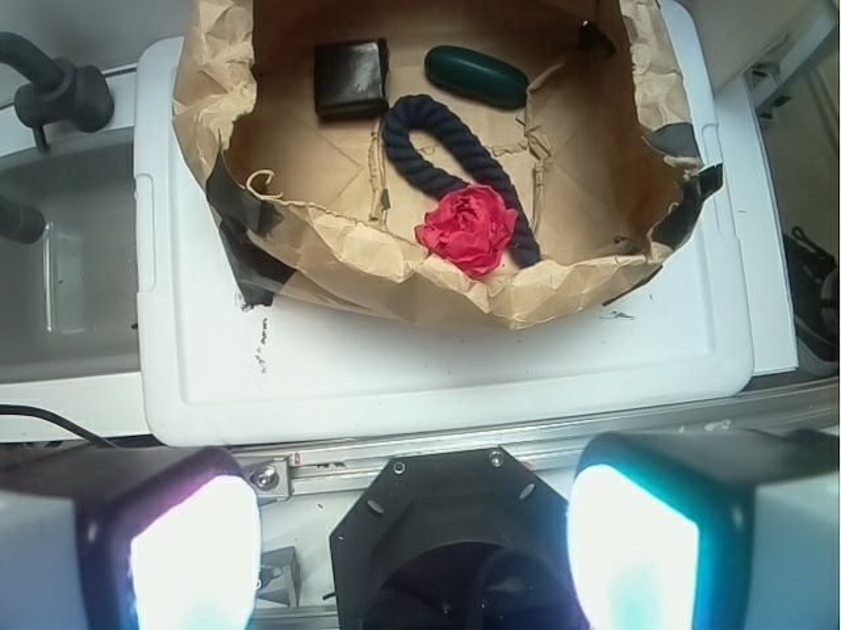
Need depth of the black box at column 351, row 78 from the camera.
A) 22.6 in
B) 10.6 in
B) 10.6 in

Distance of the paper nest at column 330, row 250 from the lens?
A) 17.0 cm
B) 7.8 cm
A) 17.0 cm

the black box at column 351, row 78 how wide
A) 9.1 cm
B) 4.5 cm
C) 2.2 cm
B) 4.5 cm

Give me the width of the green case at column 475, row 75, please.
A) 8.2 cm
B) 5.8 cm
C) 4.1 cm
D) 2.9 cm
D) 2.9 cm

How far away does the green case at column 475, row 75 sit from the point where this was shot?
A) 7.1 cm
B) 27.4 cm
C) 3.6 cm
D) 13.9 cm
B) 27.4 cm

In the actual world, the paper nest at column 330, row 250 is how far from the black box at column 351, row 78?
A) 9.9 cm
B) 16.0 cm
B) 16.0 cm

